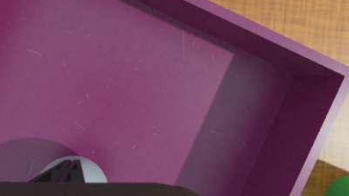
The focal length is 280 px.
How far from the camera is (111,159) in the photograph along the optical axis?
0.23 meters

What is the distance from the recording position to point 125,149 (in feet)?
0.77

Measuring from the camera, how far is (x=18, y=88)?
215 millimetres

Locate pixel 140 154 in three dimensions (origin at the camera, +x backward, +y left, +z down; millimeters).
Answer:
(-239, 30, 48)

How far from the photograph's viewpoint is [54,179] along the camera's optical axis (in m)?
0.11

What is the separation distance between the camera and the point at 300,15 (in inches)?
10.00

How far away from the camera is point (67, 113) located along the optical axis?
224 millimetres

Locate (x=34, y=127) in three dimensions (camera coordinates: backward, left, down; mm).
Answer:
(-221, 118, 26)

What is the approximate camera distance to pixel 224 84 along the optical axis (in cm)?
24.5

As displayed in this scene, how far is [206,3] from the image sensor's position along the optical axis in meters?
0.18
